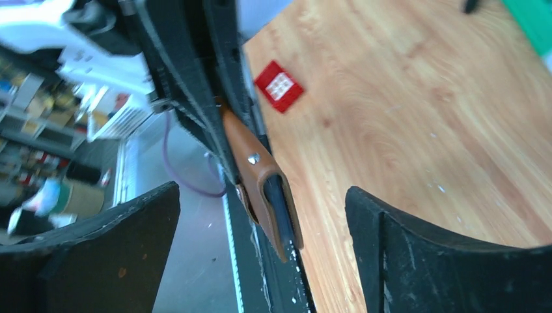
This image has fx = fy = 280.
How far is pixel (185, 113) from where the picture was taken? about 212 mm
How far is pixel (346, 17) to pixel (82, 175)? about 3668 mm
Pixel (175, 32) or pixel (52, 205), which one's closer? pixel (175, 32)
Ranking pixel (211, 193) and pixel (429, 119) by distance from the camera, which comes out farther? pixel (211, 193)
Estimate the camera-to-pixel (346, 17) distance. about 514 mm
